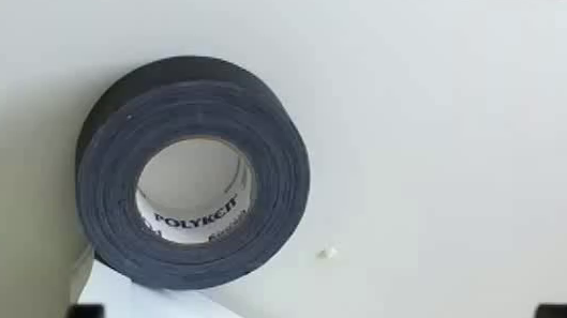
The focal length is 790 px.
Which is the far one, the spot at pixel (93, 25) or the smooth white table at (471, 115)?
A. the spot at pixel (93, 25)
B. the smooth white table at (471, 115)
B.

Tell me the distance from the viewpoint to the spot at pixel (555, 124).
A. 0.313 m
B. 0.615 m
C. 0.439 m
B.

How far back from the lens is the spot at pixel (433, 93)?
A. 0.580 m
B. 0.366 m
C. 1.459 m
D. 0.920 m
A.

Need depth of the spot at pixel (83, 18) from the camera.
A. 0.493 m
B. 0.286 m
A.

